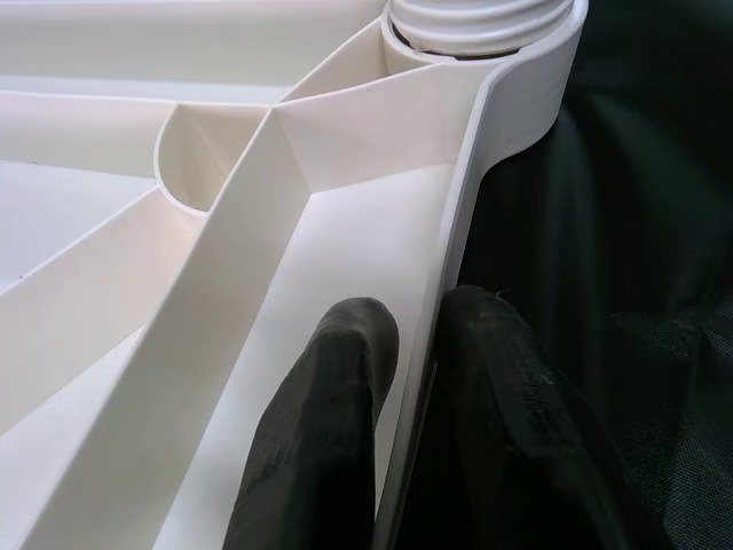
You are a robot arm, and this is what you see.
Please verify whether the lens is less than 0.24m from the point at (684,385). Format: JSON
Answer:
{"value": true}
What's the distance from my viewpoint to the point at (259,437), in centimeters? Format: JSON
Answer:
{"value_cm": 6.7}
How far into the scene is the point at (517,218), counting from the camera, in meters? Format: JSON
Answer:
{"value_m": 0.139}
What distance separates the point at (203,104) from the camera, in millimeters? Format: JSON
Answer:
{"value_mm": 157}
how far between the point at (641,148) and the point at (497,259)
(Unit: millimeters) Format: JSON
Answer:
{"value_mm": 61}
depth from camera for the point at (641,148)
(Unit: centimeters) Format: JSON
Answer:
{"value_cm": 14.5}
